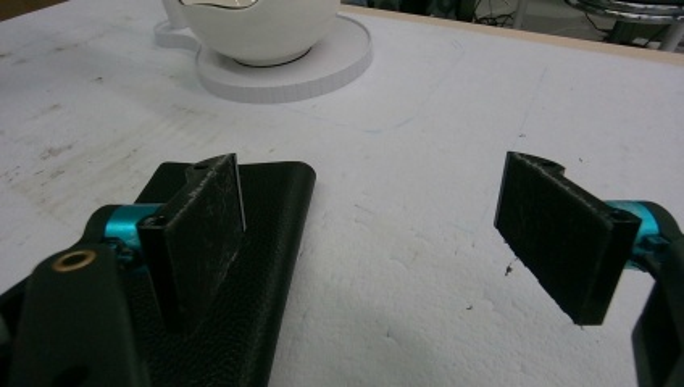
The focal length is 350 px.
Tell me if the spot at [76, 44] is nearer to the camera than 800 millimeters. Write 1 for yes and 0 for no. 1
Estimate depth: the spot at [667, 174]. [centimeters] 20
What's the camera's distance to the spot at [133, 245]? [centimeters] 8
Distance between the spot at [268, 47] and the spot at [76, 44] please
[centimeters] 30
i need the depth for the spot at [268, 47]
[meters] 0.28
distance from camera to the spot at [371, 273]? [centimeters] 17
